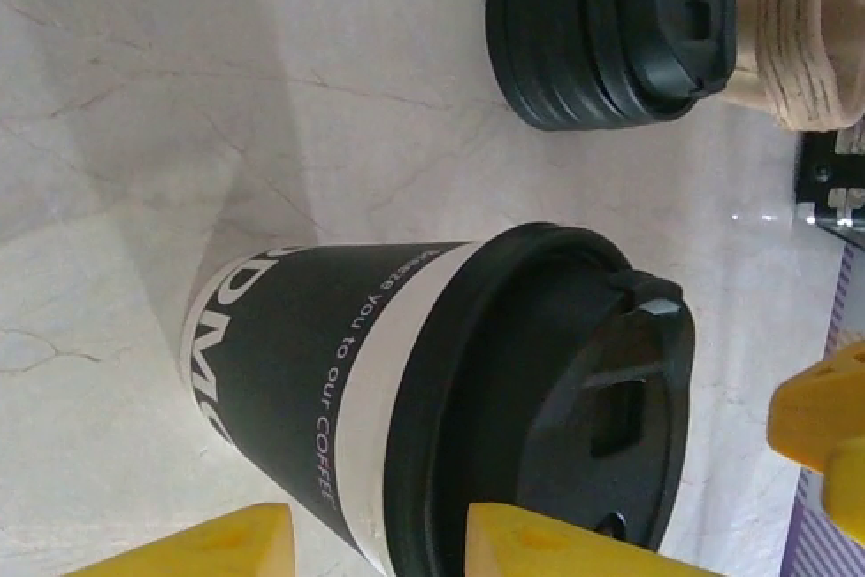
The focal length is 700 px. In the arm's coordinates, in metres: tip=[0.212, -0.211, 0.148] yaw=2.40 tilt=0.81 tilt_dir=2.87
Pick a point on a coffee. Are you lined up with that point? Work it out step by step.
Coffee: pixel (349, 383)
Going straight down, the gripper lands at: (49, 368)
Gap right in the image: about 0.024 m
Gap up in the image: about 0.011 m, after correcting for the viewing angle (in raw pixels, the point is below the landing spot)
Image right, in the arm's axes = (cos(yaw), sin(yaw)) = (cos(2.40), sin(2.40)) = (-0.737, 0.675)
Image up, in the arm's axes = (-sin(yaw), cos(yaw)) = (-0.675, -0.737)
Move = gap right * image right + gap up * image up = 0.024 * (-0.737, 0.675) + 0.011 * (-0.675, -0.737) = (-0.025, 0.008) m
New position = tip + move = (0.212, -0.211) + (-0.025, 0.008) = (0.187, -0.203) m
Length of the move = sqrt((-0.025)^2 + 0.008^2) = 0.026 m
Lined up (within 0.02 m)? 0.026 >= 0.02, so no
